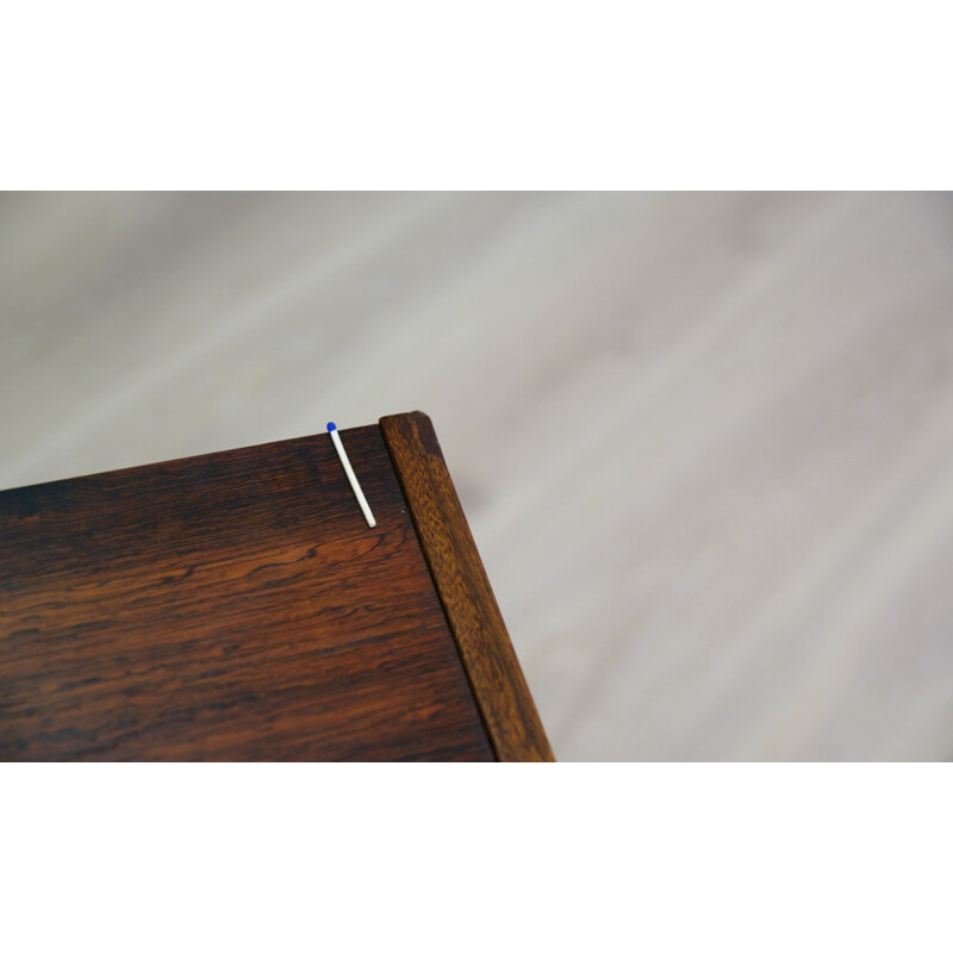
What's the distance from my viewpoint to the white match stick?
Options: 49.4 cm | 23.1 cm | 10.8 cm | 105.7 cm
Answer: 49.4 cm
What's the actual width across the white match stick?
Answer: 0.2 cm
